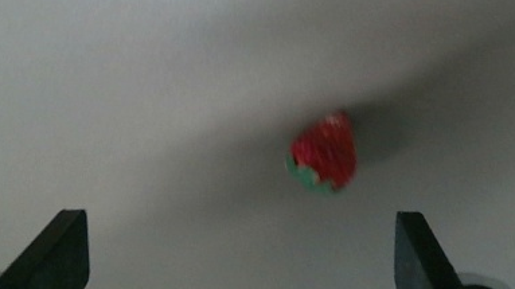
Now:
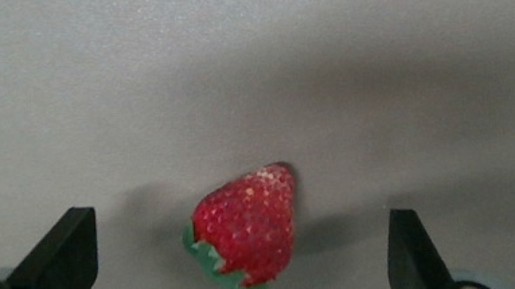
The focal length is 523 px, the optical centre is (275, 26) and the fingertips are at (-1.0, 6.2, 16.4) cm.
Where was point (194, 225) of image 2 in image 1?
[293, 157]
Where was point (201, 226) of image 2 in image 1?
[298, 158]
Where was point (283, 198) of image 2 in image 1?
[347, 134]
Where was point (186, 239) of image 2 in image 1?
[290, 167]
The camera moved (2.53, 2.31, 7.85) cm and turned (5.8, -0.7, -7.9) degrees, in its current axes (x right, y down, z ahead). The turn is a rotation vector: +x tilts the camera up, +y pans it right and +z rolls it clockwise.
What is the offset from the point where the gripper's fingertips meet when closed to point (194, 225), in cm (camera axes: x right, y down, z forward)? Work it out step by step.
In image 1: (293, 157)
Lens distortion: small
With the camera's turn undone = (293, 157) rotated by (-5.8, 0.7, 7.9) degrees = (278, 217)
Parallax in x = 278 − 194 = 84 px
Pixels from centre = 278 − 275 = 3 px
Depth = (focal length × move right − pixels from centre × move ahead) / parallax = (523 × 2.53 − 3 × 7.85) / 84 = (1323.19 − 23.55) / 84 = 1299.64 / 84 = 15.5 cm
Right of the camera = (x − centre x) × depth / focal length = (194 − 275) × 15.5 / 523 = -2.4 cm
Down from the camera = (y − centre y) × depth / focal length = (225 − 26) × 15.5 / 523 = 5.9 cm
From the fingertips = (right, down, depth) − fingertips = (-2.4, 5.9, 15.5) − (-1.0, 6.2, 16.4) = (-1.4, -0.3, -0.9) cm
Between the fingers? yes
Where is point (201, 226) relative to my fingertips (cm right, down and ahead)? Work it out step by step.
In image 1: (298, 158)
Lens distortion: small
With the camera's turn undone = (298, 158) rotated by (-5.8, 0.7, 7.9) degrees = (283, 218)
Parallax in x = 283 − 201 = 82 px
Pixels from centre = 283 − 275 = 8 px
Depth = (focal length × move right − pixels from centre × move ahead) / parallax = (523 × 2.53 − 8 × 7.85) / 82 = (1323.19 − 62.8) / 82 = 1260.39 / 82 = 15.4 cm
Right of the camera = (x − centre x) × depth / focal length = (201 − 275) × 15.4 / 523 = -2.2 cm
Down from the camera = (y − centre y) × depth / focal length = (226 − 26) × 15.4 / 523 = 5.9 cm
From the fingertips = (right, down, depth) − fingertips = (-2.2, 5.9, 15.4) − (-1.0, 6.2, 16.4) = (-1.2, -0.3, -1.0) cm
Between the fingers? yes
